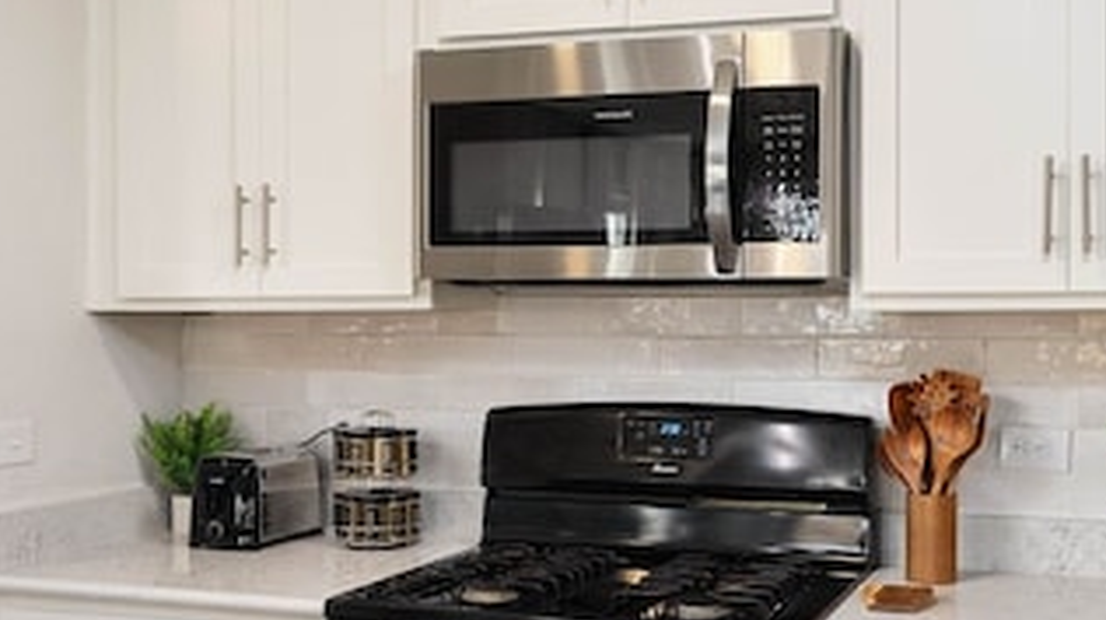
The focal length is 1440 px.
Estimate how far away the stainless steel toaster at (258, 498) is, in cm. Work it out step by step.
Edge pixels: (191, 496), (325, 496)
Physical size ~ 26.6 cm
Size in the image = 325 - 191 = 134 px
Distance = focal length * physical size / size in the image = 1440 * 26.6 / 134 = 285.9 cm
